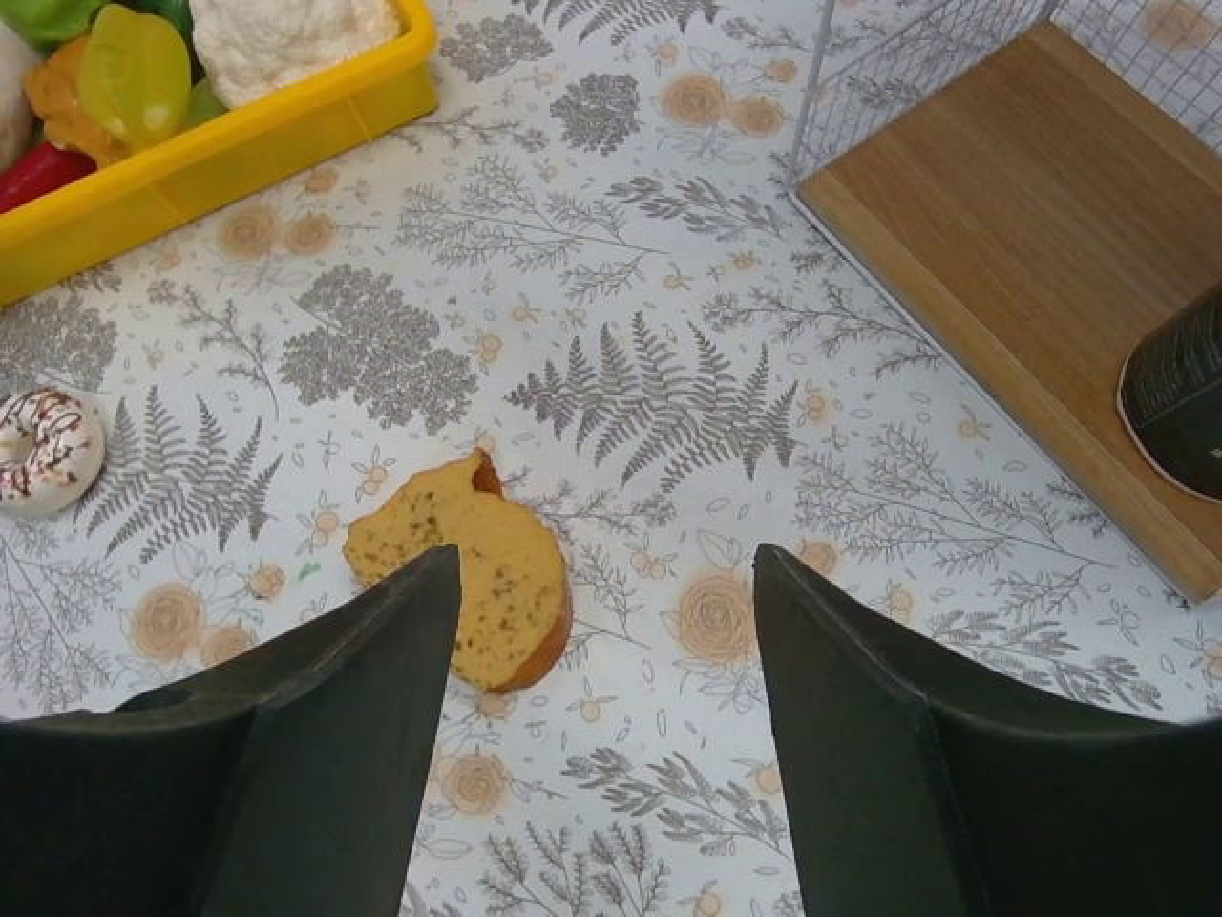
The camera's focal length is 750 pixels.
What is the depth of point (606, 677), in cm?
36.6
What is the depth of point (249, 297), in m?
0.447
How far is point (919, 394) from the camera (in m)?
0.392
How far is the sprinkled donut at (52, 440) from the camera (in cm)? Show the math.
True size: about 6.7 cm
Edges: (52, 390), (52, 512)
Apparent size = 512 - 390 = 122 px
Distance from the camera = focal length * true size / apparent size = 750 * 6.7 / 122 = 41.2 cm
